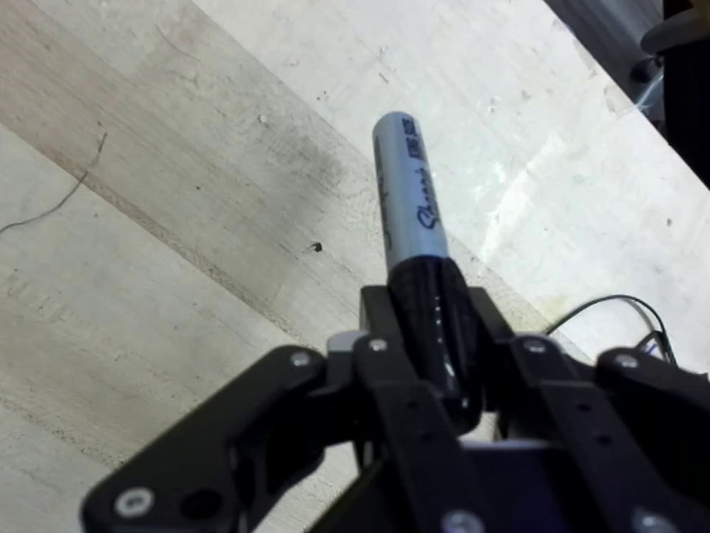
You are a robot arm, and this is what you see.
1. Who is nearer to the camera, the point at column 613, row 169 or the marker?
marker
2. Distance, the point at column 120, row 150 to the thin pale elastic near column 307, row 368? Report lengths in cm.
can't see any thin pale elastic
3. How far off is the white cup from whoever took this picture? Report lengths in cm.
not visible
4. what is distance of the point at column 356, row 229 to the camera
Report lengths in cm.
26.7
